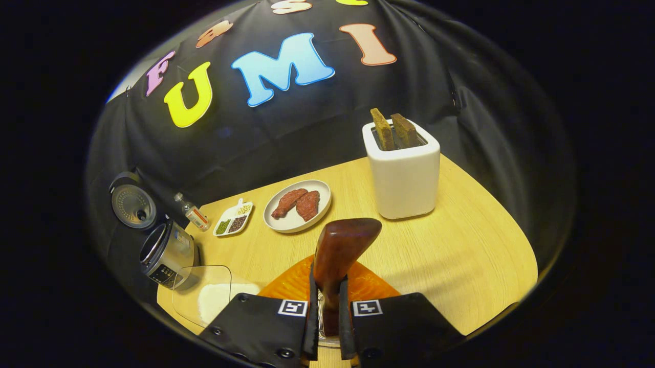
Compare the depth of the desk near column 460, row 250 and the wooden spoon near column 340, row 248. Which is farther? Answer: For the desk near column 460, row 250 versus the wooden spoon near column 340, row 248, the deeper object is the desk.
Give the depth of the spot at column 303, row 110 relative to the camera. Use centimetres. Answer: The camera's distance to the spot at column 303, row 110 comes out to 54.1 cm.
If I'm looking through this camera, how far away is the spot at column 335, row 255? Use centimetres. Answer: Measured from the camera, the spot at column 335, row 255 is 8.0 cm away.
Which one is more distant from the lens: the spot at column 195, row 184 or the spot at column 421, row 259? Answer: As for the spot at column 195, row 184 and the spot at column 421, row 259, the farther away is the spot at column 195, row 184.
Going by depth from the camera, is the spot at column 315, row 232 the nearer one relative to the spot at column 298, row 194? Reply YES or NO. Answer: YES
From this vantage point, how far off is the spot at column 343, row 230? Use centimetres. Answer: Along the camera's viewing axis, the spot at column 343, row 230 is 7.7 cm out.
